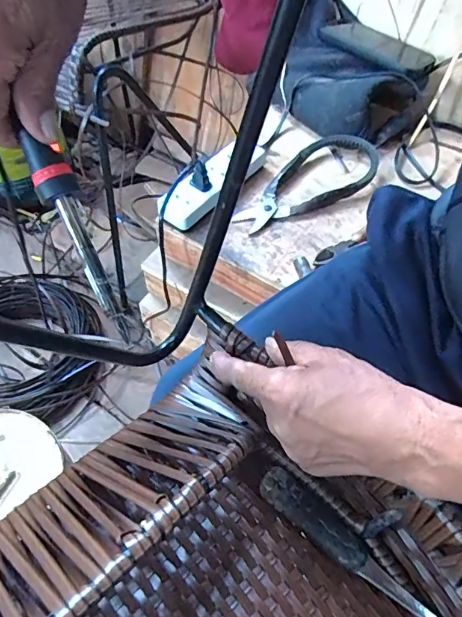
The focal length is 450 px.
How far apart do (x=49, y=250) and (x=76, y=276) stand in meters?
0.108

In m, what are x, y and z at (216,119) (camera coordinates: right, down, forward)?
(-0.035, -0.453, 1.089)

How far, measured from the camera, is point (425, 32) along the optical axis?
0.673 metres

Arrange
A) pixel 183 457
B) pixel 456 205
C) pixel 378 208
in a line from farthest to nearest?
pixel 378 208 → pixel 456 205 → pixel 183 457

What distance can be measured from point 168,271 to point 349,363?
1.178 ft

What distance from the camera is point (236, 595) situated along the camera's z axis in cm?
31.2

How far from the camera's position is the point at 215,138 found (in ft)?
3.646

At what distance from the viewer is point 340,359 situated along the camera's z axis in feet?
0.950

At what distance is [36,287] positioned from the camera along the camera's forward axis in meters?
0.866

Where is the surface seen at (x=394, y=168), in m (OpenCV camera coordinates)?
(0.230, -0.197, 0.646)

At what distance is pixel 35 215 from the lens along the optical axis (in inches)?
45.57

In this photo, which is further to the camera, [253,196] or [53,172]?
[253,196]

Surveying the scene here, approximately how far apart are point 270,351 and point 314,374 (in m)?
0.053

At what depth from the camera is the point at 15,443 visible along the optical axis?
0.513 meters

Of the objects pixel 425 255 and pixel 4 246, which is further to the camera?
pixel 4 246

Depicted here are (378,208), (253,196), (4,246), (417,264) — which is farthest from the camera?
(4,246)

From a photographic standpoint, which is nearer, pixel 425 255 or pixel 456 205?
pixel 456 205

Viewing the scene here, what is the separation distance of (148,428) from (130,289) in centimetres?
53.4

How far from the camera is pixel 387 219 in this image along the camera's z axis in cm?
41.3

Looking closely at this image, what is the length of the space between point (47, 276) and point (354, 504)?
0.760 meters

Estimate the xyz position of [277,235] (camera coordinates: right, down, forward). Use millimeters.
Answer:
(57, -90, 562)

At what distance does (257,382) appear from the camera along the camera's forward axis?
0.957 ft

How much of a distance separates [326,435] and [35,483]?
381 millimetres
